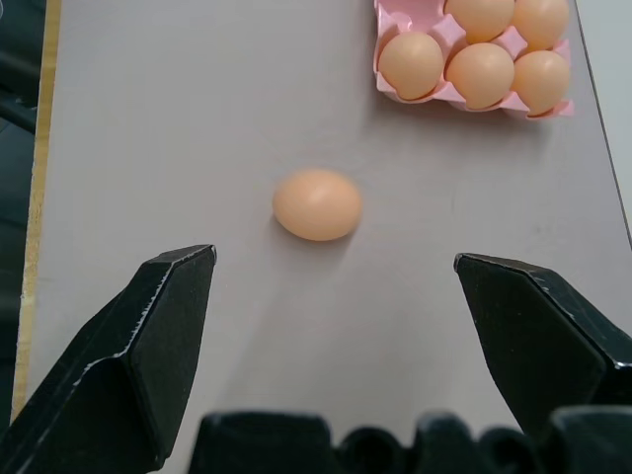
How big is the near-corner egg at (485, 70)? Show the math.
Physical size ≈ 3.6 cm
Opposite edges: (458, 92), (508, 54)
Apparent size = √((508 − 458)² + (92 − 54)²) = 63 px
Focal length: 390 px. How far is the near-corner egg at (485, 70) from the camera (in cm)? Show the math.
Distance = focal length × physical size ÷ apparent size = 390 × 3.6 ÷ 63 = 22.3 cm
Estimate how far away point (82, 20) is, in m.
0.234
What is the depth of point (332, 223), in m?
0.197
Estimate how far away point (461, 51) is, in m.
0.241
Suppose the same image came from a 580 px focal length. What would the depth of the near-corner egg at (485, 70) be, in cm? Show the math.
Distance = focal length × physical size ÷ apparent size = 580 × 3.6 ÷ 63 = 33.1 cm
